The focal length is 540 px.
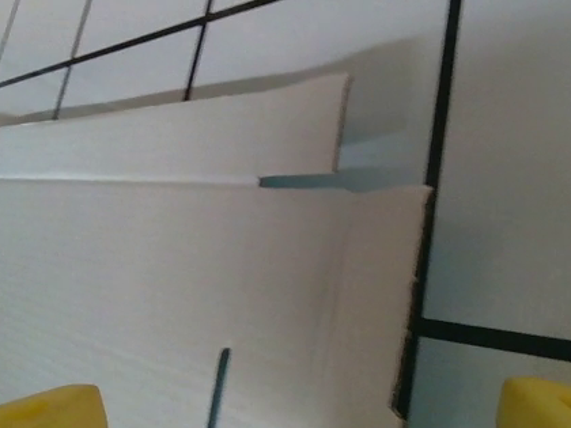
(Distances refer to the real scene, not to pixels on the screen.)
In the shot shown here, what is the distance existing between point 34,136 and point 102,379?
0.143m

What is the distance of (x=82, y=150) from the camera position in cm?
23.3

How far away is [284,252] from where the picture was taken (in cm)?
14.7

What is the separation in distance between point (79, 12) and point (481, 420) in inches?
10.47

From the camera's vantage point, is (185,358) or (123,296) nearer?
(185,358)

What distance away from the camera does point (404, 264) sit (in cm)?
12.4

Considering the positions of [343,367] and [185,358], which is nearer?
[343,367]

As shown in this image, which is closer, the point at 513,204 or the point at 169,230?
the point at 513,204

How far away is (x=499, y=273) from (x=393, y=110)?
0.165 feet

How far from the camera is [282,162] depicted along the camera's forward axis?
0.514ft

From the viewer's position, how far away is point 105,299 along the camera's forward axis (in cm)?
19.3

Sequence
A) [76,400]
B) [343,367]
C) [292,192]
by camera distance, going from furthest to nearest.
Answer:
1. [292,192]
2. [343,367]
3. [76,400]

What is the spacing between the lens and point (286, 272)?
0.476 ft

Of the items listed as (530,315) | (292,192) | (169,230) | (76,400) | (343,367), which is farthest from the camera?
(169,230)

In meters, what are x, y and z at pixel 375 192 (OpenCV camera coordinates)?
(0.023, -0.005, 0.134)

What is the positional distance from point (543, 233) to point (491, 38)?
4.9 centimetres

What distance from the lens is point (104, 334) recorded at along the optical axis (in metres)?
0.188

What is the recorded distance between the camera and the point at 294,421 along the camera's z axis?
0.131m

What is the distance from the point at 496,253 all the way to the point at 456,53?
5.1 centimetres

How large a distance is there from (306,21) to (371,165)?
5.9cm

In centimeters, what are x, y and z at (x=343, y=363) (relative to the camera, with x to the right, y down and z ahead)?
(1.4, 3.5, 12.7)

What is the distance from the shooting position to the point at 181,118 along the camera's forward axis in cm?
19.4

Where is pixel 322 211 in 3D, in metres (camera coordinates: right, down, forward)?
(0.010, -0.001, 0.143)
